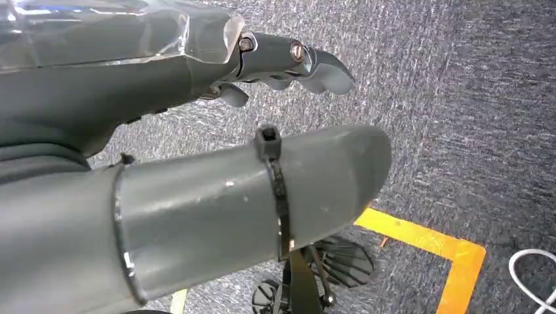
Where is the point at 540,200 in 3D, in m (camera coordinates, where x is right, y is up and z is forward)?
(0.425, -0.068, 0.455)

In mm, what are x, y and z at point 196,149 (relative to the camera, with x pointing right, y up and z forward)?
(-220, 25, 777)

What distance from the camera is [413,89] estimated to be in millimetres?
545

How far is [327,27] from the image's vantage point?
622mm

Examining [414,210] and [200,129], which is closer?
[414,210]

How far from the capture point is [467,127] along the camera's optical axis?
505mm

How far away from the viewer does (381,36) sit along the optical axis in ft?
1.879

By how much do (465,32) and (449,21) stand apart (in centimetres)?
3.6

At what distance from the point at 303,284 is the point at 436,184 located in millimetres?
310

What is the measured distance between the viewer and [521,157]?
18.45 inches

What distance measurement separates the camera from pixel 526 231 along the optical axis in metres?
0.461

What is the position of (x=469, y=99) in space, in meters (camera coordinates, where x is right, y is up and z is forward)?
(0.343, 0.107, 0.504)

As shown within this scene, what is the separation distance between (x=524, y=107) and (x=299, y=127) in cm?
40.4

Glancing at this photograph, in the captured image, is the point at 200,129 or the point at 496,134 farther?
the point at 200,129

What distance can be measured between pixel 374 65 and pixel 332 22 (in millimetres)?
139

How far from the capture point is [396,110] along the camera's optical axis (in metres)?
0.557

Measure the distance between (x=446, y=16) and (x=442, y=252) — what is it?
1.432 feet

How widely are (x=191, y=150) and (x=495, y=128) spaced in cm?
68.0

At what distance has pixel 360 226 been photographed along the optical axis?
1.901ft

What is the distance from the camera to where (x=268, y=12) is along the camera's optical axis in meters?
0.686
